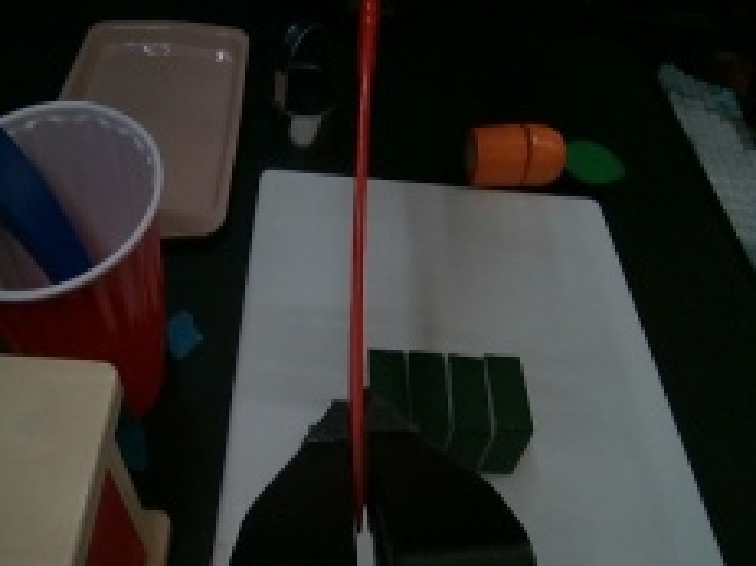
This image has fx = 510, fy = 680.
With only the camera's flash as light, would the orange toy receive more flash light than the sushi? no
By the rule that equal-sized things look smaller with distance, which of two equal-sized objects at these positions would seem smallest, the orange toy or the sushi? the orange toy
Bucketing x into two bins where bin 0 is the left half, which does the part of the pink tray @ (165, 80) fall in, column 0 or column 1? column 0
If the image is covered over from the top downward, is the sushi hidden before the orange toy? no
